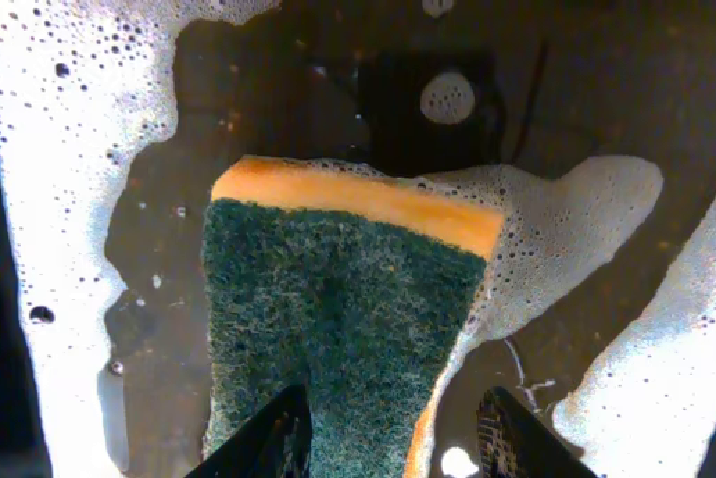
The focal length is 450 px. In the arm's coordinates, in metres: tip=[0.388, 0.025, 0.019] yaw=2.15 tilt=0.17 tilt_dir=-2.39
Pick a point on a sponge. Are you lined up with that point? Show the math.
Sponge: pixel (342, 320)
Where the gripper would land: (388, 409)
Error right in the image ≈ -0.009 m
Error up in the image ≈ 0.020 m
Image right, in the arm's axes = (cos(yaw), sin(yaw)) = (cos(2.15), sin(2.15)) = (-0.547, 0.837)
Image up, in the arm's axes = (-sin(yaw), cos(yaw)) = (-0.837, -0.547)
Move = error right × image right + error up × image up = -0.009 × (-0.547, 0.837) + 0.020 × (-0.837, -0.547) = (-0.012, -0.018) m
Goal = tip + move = (0.388, 0.025) + (-0.012, -0.018) = (0.376, 0.007) m
Length of the move = √((-0.012)² + (-0.018)²) = 0.022 m
Lined up (within 0.02 m)? 0.022 ≥ 0.02, so no
